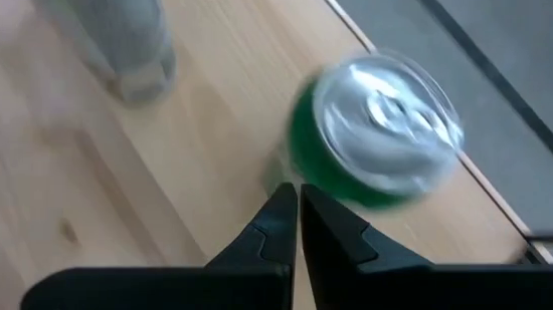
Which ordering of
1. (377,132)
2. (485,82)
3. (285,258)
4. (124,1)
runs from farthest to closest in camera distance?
(485,82), (124,1), (377,132), (285,258)

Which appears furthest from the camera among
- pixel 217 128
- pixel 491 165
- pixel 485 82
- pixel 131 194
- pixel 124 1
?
pixel 485 82

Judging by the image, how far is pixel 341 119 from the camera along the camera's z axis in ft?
0.38

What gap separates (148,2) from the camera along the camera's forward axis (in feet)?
0.50

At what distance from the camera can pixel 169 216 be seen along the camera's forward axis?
0.26 m

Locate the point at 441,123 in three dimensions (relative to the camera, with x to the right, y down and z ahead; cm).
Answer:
(5.9, -1.1, 11.6)

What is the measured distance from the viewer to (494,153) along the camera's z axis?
125.1 cm

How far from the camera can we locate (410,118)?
115mm

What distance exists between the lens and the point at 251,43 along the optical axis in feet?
0.83

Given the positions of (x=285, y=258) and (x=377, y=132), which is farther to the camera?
(x=377, y=132)

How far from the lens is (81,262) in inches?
9.44

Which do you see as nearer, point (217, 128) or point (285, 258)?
point (285, 258)

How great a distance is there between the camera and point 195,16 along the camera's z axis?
25.3 cm

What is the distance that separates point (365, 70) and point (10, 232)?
0.27 meters

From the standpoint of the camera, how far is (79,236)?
24.4cm

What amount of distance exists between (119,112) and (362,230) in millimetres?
207

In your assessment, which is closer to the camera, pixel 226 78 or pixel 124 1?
pixel 124 1

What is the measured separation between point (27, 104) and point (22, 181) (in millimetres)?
64

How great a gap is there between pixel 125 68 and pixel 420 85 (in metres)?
0.15

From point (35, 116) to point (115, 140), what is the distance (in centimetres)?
6.7

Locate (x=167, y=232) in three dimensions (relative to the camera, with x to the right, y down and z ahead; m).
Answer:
(-0.085, 0.060, 0.253)

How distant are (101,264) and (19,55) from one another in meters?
0.19

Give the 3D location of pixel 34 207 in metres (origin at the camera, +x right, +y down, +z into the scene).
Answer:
(-0.184, 0.040, 0.245)
